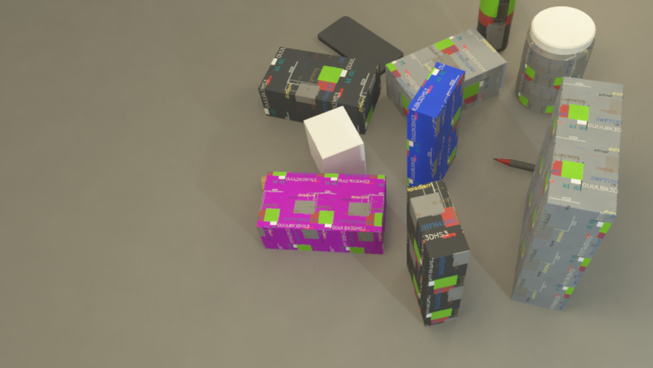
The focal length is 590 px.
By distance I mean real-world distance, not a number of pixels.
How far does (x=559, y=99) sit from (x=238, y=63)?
579 mm

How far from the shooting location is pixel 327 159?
796mm

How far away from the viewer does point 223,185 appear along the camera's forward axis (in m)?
0.883

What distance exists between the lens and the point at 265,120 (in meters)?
0.944

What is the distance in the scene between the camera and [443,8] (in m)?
1.043

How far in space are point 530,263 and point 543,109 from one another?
12.49 inches

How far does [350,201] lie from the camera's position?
77.0 centimetres

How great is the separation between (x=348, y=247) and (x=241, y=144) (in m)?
0.259

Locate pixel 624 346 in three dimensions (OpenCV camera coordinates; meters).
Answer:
(0.348, 0.189, 0.690)

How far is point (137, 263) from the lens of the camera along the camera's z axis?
82.5 centimetres

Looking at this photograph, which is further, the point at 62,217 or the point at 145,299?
the point at 62,217

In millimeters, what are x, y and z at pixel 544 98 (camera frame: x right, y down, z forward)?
(316, -124, 856)

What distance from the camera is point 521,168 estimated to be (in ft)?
2.737

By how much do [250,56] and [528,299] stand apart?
60.9 cm

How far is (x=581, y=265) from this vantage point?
2.027 ft

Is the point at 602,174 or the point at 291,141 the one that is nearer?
the point at 602,174

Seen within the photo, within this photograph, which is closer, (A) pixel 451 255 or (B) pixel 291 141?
(A) pixel 451 255
